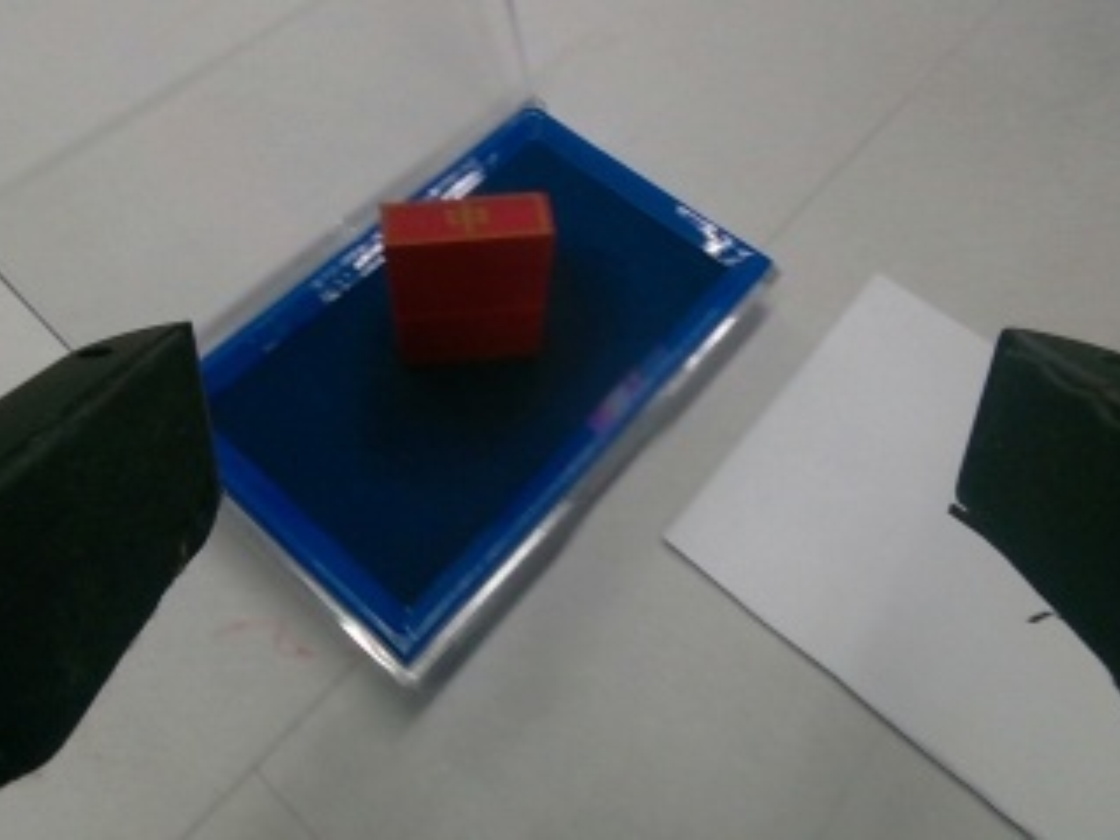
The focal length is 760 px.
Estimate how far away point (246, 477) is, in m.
0.162
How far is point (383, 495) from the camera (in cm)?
16.2
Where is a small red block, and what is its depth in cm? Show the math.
Position in the image: (470, 274)
Edge pixels: (389, 285), (549, 272)
Span in the image = sqrt((549 - 389)^2 + (285 - 272)^2) = 161 px
Actual span: about 3.3 cm
Distance = focal length * actual span / span in the image = 760 * 3.3 / 161 = 15.6 cm
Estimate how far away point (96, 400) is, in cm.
6.9
